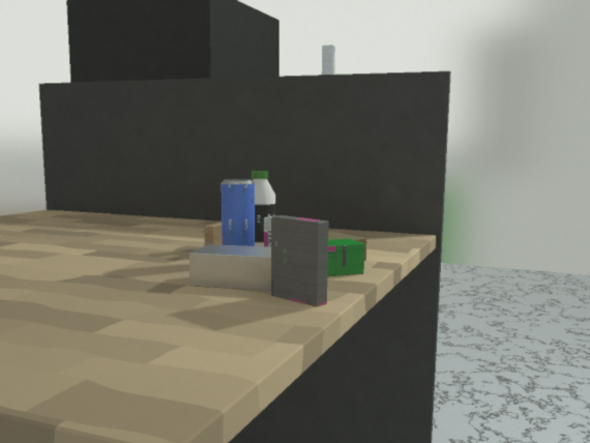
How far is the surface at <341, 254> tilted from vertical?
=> Roughly 0°.
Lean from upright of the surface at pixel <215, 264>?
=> Roughly 0°.
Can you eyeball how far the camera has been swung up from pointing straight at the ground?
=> Roughly 83°.
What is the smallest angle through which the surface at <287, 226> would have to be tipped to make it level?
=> Roughly 90°.
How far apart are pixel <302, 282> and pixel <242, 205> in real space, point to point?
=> Roughly 253 mm.
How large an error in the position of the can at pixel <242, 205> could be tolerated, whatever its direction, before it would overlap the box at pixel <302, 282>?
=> Roughly 186 mm.
